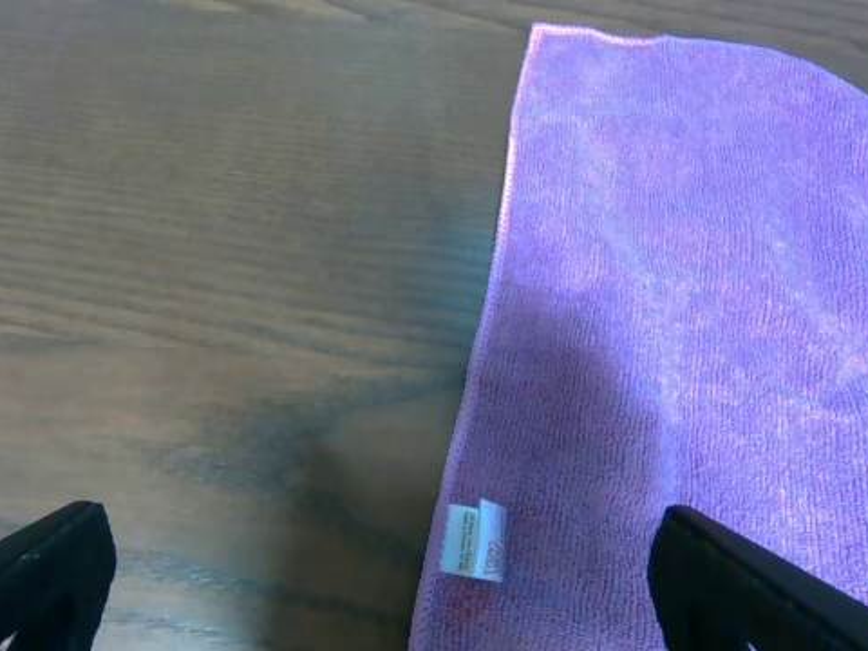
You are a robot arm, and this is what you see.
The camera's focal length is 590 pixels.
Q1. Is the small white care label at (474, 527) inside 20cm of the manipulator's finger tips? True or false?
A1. True.

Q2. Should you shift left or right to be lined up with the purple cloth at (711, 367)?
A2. Right.

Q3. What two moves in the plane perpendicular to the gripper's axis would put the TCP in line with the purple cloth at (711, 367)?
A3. Right 0.123m, down 0.035m.

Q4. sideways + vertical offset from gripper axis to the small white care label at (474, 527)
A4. Right 0.032m, down 0.068m.

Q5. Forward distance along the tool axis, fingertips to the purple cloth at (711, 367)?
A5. About 0.114m.

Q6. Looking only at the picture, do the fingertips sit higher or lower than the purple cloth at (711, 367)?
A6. Lower.

